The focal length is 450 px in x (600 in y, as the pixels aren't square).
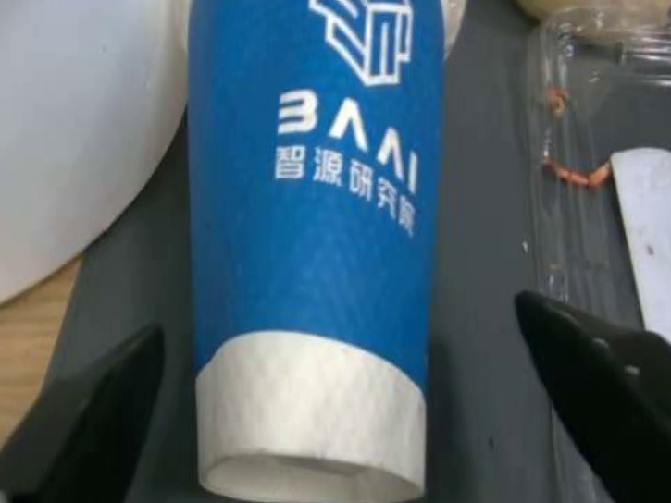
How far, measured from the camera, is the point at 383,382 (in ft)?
0.32

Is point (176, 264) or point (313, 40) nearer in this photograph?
point (313, 40)

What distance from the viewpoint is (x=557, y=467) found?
14.6 centimetres

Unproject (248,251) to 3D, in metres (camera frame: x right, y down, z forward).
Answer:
(-0.020, 0.000, 0.103)

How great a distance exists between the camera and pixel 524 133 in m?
0.22

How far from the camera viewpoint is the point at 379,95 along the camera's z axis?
0.371 ft

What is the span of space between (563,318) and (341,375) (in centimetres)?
5.5

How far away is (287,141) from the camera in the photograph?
4.20 inches

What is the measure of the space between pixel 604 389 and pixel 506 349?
0.08m

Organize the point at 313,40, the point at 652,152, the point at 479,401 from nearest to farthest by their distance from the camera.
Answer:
the point at 313,40, the point at 479,401, the point at 652,152

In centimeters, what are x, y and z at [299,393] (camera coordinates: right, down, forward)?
(-0.7, 2.2, 9.1)

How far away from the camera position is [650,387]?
8.5 cm

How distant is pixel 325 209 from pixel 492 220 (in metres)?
0.12

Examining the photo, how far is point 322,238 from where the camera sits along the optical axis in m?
0.10

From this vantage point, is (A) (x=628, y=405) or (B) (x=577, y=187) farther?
(B) (x=577, y=187)

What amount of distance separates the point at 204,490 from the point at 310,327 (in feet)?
0.24

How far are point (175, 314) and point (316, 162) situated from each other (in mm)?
93

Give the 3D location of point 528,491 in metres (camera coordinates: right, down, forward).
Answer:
(0.061, 0.058, 0.146)

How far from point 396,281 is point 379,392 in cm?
2.0

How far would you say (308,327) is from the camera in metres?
0.09

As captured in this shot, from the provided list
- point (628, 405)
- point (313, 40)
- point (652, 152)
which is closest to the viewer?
point (628, 405)

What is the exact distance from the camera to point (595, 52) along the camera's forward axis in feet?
0.74

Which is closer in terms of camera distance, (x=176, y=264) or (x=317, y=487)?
(x=317, y=487)
